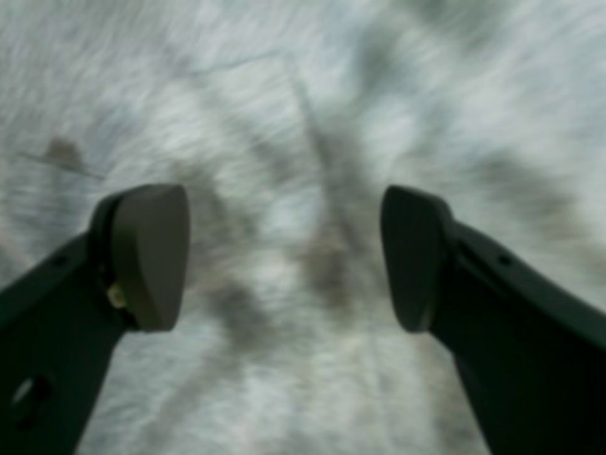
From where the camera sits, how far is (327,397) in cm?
13.8

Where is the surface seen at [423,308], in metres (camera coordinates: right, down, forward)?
(0.028, 0.019, 0.083)

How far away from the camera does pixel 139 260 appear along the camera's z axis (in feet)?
0.246

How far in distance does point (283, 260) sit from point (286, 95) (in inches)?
2.61

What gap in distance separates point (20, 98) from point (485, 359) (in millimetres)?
192

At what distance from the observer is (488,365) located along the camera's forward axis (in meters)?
0.070

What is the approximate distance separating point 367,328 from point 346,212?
46 millimetres

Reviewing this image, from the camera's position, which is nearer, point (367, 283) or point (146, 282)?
point (146, 282)

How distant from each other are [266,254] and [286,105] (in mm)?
60

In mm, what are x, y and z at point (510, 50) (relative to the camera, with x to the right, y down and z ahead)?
(79, -67, 136)

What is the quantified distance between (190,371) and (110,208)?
8.9 centimetres

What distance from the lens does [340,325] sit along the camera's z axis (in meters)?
0.138

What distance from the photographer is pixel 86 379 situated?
7.0cm

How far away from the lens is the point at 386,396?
137mm

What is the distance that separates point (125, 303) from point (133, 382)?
0.267 feet

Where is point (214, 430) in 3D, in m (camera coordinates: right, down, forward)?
(-0.036, 0.083, 0.139)

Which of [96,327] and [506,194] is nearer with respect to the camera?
[96,327]

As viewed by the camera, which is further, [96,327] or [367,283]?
[367,283]

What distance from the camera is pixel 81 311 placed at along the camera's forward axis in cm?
6.9

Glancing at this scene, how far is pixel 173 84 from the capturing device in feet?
0.459

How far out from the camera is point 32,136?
0.141 metres
